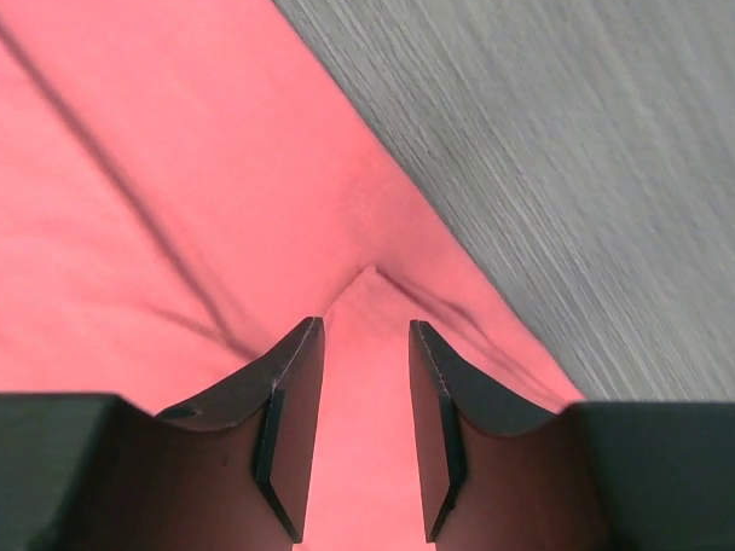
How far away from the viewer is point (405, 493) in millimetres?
264

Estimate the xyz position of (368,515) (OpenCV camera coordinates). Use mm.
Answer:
(0, 134, 264)

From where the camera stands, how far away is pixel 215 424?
0.210ft

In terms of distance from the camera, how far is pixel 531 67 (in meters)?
0.234

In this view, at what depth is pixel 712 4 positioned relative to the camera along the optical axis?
0.781ft

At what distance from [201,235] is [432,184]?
11.7cm

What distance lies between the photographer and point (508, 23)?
0.230 meters

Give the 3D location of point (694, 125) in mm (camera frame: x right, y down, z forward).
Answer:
(175, -80, 247)

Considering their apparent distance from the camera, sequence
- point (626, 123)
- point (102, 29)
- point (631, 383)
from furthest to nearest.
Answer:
point (631, 383) → point (626, 123) → point (102, 29)

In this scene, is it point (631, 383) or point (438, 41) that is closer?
point (438, 41)

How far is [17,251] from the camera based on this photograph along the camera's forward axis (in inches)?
8.77

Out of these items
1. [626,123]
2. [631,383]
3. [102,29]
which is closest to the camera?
[102,29]

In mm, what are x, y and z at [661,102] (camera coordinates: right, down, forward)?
(155, -91, 244)

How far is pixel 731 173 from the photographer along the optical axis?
25.4 centimetres

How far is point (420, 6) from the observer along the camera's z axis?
0.225 m

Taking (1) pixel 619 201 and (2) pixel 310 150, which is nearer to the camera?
(2) pixel 310 150

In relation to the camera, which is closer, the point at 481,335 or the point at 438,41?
the point at 438,41

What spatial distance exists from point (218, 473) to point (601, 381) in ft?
0.862

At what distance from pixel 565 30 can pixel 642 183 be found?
3.51 inches

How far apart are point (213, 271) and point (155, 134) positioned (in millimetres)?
69

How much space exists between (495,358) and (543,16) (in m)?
0.177

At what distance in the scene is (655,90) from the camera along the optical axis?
242 millimetres

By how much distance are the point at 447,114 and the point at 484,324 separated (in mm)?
110
